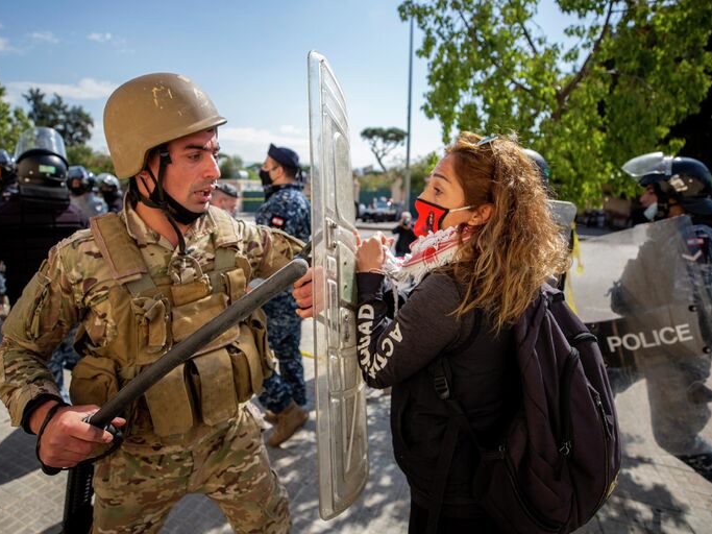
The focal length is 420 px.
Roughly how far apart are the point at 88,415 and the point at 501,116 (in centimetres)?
394

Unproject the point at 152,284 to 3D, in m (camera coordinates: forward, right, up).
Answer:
(1.53, -0.74, -0.06)

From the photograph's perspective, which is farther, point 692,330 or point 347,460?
point 692,330

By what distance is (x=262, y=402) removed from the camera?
132 inches

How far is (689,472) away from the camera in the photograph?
9.87 ft

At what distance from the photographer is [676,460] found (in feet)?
10.3

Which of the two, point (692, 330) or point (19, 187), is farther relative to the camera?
point (19, 187)

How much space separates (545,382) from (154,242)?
1.46 meters

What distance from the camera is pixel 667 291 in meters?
2.49

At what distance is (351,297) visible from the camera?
1387mm

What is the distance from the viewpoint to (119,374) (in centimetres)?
154

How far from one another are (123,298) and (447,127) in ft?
11.9

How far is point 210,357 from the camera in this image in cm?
160

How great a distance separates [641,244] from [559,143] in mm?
1504

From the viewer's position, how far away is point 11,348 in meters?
1.50

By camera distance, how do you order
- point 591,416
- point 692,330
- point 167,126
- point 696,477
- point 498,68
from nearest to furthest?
point 591,416, point 167,126, point 692,330, point 696,477, point 498,68

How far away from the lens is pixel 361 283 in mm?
1401

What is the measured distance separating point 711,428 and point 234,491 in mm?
2700

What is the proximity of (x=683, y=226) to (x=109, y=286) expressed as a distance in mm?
3010

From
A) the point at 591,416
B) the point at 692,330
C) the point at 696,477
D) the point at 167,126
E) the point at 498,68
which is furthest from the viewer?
the point at 498,68

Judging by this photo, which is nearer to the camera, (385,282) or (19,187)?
(385,282)

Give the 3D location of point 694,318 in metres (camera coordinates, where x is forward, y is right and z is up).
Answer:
(2.41, 1.92, -0.29)

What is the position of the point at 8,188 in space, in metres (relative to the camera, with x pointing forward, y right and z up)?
(5.58, -4.63, 1.05)
